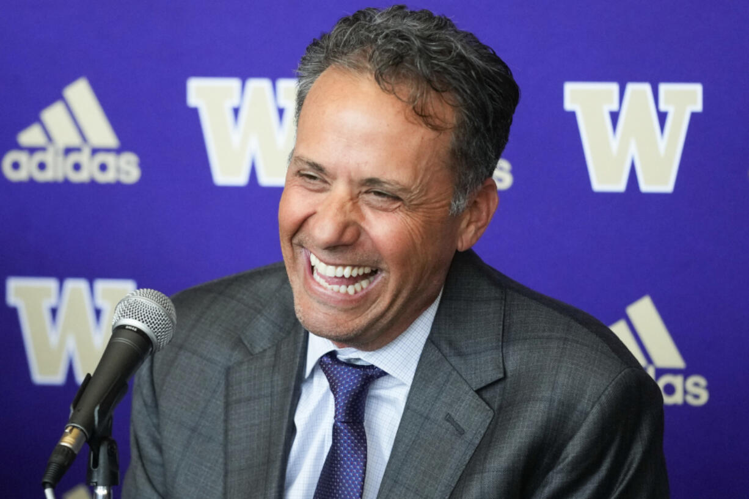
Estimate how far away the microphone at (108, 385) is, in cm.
339.7
